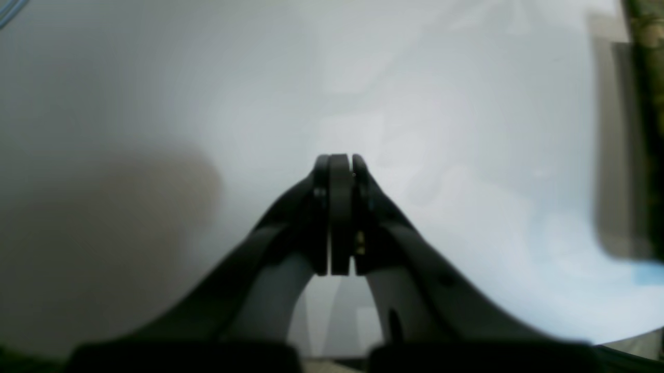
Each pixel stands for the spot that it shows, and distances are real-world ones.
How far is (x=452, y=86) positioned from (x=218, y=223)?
0.590 ft

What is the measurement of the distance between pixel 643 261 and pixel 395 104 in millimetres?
189

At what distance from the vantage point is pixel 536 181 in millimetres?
184

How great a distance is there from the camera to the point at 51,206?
175 millimetres

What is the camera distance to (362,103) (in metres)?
0.191

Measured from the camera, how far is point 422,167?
0.604 feet

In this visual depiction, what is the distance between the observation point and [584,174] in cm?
18.5

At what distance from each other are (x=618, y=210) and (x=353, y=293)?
18.2cm

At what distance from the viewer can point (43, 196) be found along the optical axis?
0.176m

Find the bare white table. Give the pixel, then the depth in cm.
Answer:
[207,104], 18.9 cm

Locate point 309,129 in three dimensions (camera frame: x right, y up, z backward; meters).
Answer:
(-0.018, 0.040, -0.187)

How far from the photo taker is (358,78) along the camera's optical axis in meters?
0.194

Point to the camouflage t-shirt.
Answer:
(646, 77)

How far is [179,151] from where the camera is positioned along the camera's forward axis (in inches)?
7.19

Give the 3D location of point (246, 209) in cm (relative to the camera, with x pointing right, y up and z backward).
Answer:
(-5.7, -1.3, -17.6)

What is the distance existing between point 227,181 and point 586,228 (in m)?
0.231
